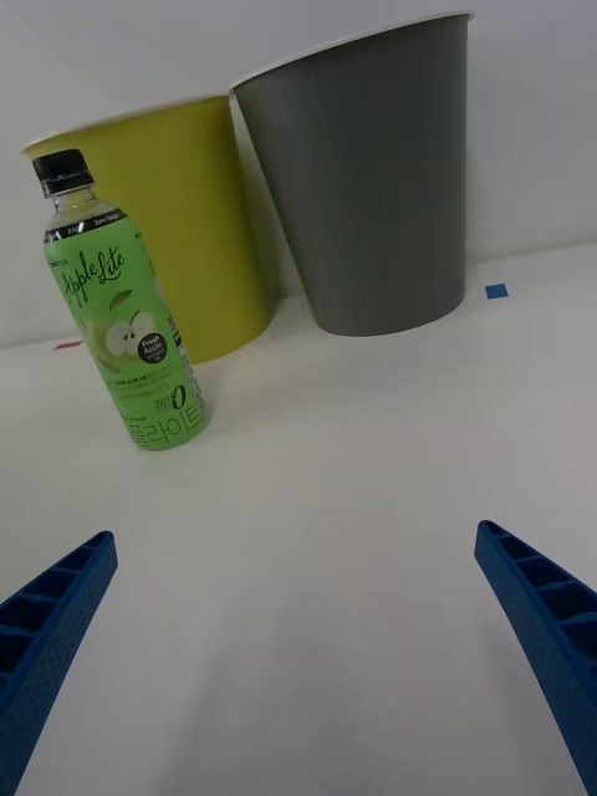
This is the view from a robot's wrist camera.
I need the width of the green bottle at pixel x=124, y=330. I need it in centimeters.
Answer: 6.0
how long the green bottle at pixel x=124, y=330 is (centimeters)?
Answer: 20.6
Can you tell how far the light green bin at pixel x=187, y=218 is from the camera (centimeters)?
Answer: 44.1
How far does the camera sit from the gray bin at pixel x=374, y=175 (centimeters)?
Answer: 38.5
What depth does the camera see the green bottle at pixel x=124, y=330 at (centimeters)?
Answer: 31.9
